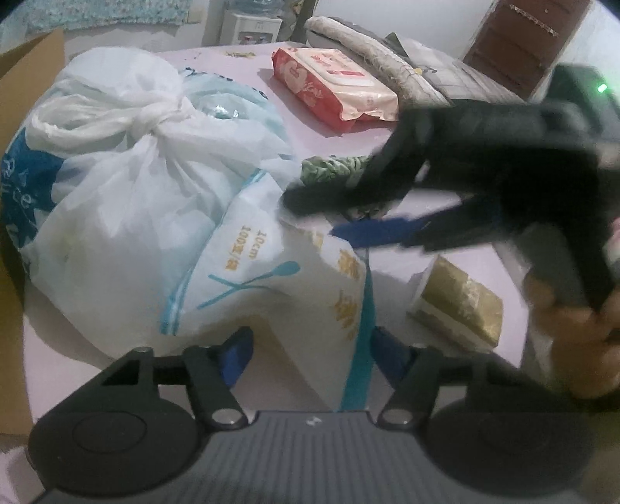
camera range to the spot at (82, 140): 9 centimeters
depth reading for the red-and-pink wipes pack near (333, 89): 29 centimeters
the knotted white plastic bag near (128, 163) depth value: 10 centimeters
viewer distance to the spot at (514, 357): 23 centimeters
